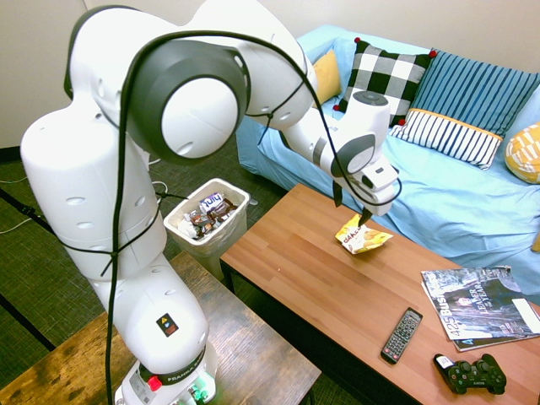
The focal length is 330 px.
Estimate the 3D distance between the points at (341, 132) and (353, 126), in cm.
2.5
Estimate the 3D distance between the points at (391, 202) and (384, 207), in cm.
2.0
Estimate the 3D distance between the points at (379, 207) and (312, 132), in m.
0.234
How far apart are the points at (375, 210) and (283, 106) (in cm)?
42.3
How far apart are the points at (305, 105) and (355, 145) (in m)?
0.196
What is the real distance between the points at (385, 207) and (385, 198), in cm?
2.9
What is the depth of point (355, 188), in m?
0.778
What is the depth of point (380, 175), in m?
0.695
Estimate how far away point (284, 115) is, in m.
0.429
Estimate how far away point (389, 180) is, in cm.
69.3
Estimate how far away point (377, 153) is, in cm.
68.6
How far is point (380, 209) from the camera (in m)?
0.727
